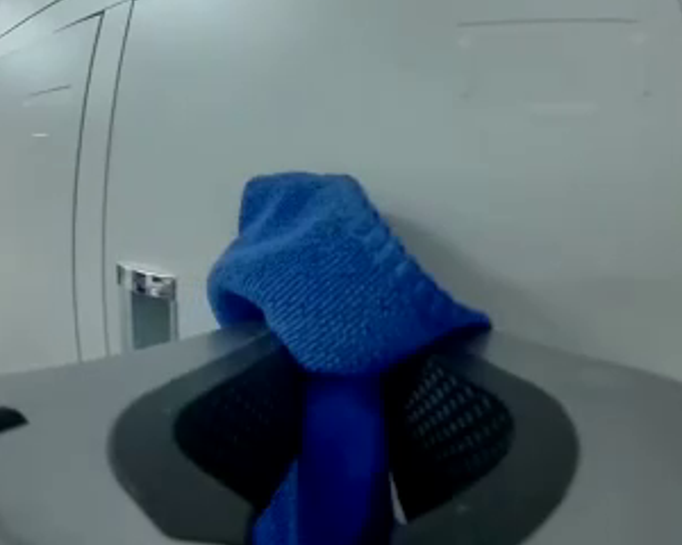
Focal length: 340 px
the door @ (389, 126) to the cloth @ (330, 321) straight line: 7 cm
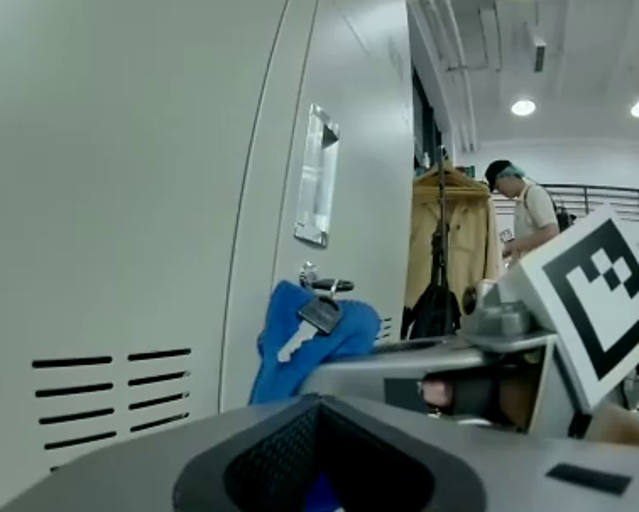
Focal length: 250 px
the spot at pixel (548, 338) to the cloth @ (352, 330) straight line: 9 cm
